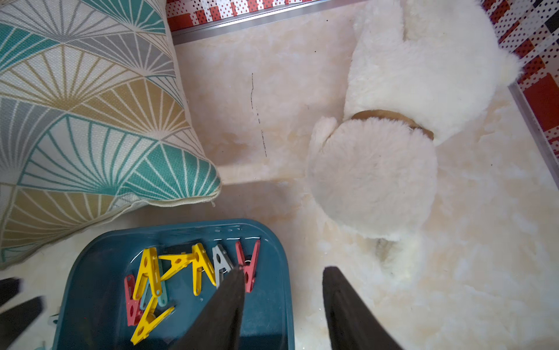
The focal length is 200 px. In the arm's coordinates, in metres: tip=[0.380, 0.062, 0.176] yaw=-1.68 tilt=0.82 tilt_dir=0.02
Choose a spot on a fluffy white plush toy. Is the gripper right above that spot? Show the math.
Fluffy white plush toy: pixel (393, 121)
Going straight down, the gripper lands at: (300, 262)
Offset right in the image: about 0.091 m
Offset up in the image: about 0.116 m
Image right, in the arm's axes = (cos(yaw), sin(yaw)) = (cos(-1.68), sin(-1.68)) = (-0.109, -0.994)
Image up, in the arm's axes = (-sin(yaw), cos(yaw)) = (0.994, -0.109)
Move = offset right * image right + offset up * image up = 0.091 * (-0.109, -0.994) + 0.116 * (0.994, -0.109) = (0.105, -0.103) m
Goal = tip + move = (0.380, 0.062) + (0.105, -0.103) = (0.485, -0.041) m
Distance to move = sqrt(0.105^2 + (-0.103)^2) = 0.147 m
Lined up (within 0.02 m)? 0.147 >= 0.02, so no
